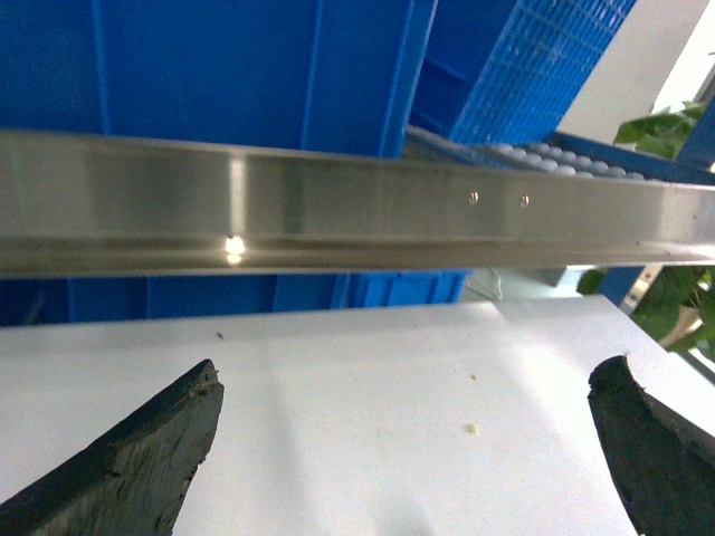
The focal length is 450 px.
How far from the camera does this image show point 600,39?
0.788m

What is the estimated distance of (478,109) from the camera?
669 mm

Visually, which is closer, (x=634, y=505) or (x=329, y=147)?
(x=634, y=505)

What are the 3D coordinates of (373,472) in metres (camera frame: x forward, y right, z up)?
(0.347, 0.008, -0.152)

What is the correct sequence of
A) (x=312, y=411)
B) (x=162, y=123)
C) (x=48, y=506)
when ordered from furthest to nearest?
(x=312, y=411)
(x=162, y=123)
(x=48, y=506)

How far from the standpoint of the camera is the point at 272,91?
0.319 meters

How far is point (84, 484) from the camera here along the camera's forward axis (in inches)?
2.51

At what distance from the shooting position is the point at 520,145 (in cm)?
85.0

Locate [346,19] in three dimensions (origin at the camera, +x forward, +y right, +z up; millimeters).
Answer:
(312, -11, 184)

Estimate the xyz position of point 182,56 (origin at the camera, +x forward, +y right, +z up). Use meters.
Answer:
(0.290, -0.119, 0.147)

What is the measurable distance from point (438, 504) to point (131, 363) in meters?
0.274

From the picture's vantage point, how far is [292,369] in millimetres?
406

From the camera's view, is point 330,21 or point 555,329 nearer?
point 330,21

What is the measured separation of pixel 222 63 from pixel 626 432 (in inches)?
12.37

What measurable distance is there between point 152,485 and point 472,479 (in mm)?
336

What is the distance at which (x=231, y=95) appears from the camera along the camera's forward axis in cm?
31.3

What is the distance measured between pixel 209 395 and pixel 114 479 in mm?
27

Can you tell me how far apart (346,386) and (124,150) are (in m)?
0.259

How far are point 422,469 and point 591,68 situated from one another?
840 mm

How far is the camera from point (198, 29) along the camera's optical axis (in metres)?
0.285

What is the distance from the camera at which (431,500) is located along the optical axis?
0.339 metres

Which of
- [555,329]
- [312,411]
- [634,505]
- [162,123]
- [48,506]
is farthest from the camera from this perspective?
[555,329]
